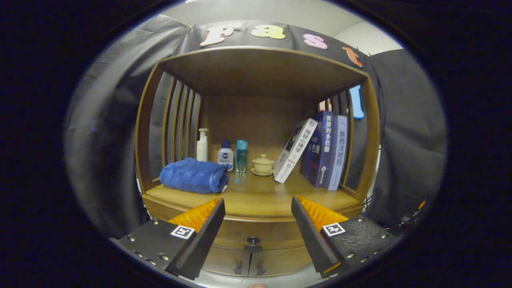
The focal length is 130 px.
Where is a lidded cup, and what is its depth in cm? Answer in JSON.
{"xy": [263, 165], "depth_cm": 45.8}
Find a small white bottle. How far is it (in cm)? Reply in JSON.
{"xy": [225, 156], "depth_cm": 48.9}
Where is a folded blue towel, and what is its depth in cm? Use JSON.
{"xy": [194, 175], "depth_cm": 27.7}
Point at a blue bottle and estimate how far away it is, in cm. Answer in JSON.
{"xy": [241, 155], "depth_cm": 48.0}
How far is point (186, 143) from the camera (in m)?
0.43
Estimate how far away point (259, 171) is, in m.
0.47
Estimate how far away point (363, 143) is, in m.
0.64
